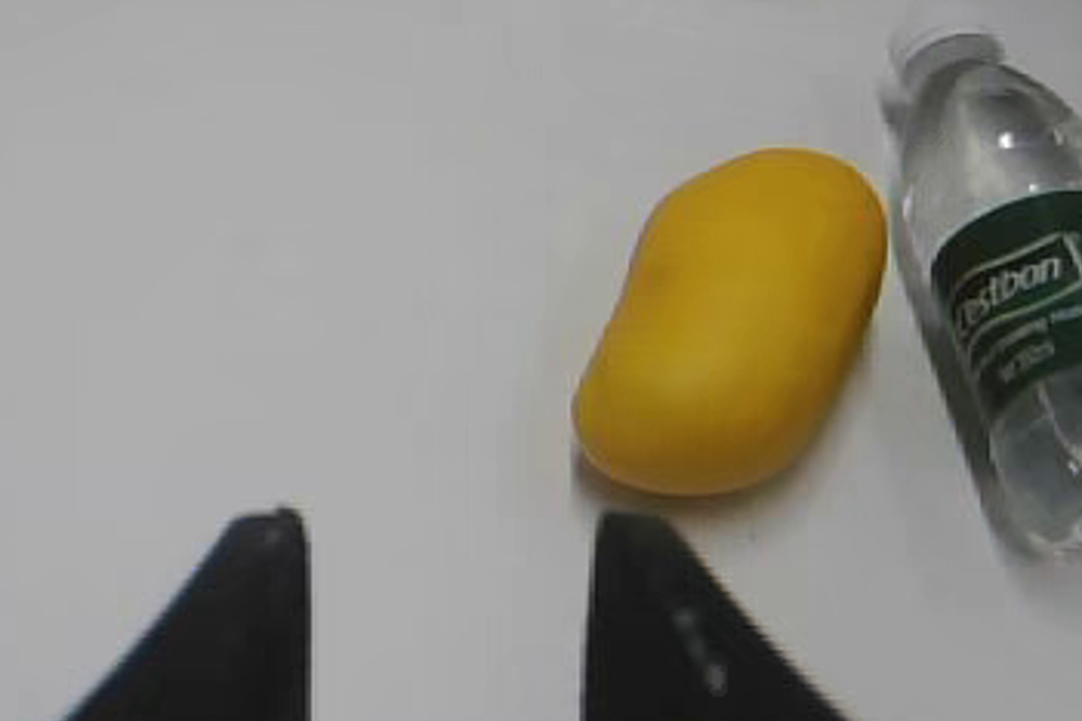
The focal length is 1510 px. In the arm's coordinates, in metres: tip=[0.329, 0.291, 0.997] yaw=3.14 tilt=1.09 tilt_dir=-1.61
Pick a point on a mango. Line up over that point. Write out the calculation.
Mango: at (725, 355)
Where the gripper would land: below the image
Offset right in the image: about 0.089 m
Offset up in the image: about 0.173 m
Image right, in the arm's axes = (cos(yaw), sin(yaw)) = (cos(3.14), sin(3.14)) = (-1.000, 0.002)
Image up, in the arm's axes = (-sin(yaw), cos(yaw)) = (-0.002, -1.000)
Move = offset right * image right + offset up * image up = 0.089 * (-1.000, 0.002) + 0.173 * (-0.002, -1.000) = (-0.089, -0.173) m
New position = tip + move = (0.329, 0.291) + (-0.089, -0.173) = (0.240, 0.118) m
Distance to move = sqrt((-0.089)^2 + (-0.173)^2) = 0.195 m
Already lined up (within 0.02 m)? 0.195 >= 0.02, so no
